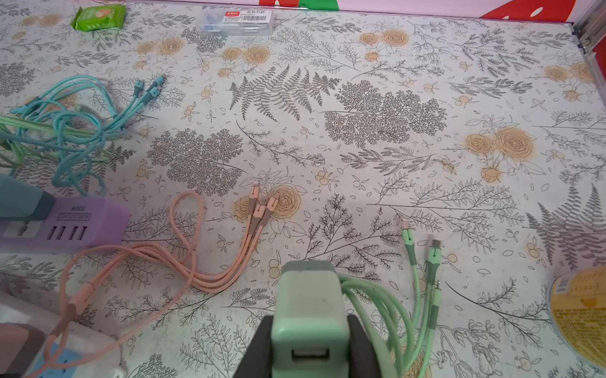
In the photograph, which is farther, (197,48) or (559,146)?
(197,48)

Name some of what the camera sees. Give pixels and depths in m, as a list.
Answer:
- pale green plug [310, 304]: 0.085 m

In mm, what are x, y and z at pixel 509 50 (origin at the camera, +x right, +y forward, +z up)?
(305, 348, 191)

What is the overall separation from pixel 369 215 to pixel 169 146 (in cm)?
26.2

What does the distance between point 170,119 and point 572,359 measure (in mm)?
482

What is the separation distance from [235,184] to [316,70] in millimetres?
200

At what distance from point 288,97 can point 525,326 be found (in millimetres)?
344

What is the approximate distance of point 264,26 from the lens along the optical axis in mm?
390

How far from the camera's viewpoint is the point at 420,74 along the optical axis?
0.341m

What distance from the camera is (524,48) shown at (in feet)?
1.141

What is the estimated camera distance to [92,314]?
23.8 centimetres

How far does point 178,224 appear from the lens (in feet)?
0.888

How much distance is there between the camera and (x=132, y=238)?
0.268 metres

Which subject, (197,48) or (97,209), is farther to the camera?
(197,48)

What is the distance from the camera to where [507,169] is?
268 millimetres

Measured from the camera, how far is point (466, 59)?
1.139 ft

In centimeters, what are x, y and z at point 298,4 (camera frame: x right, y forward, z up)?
(-0.7, 45.7, 32.2)

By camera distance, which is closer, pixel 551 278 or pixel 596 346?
pixel 596 346
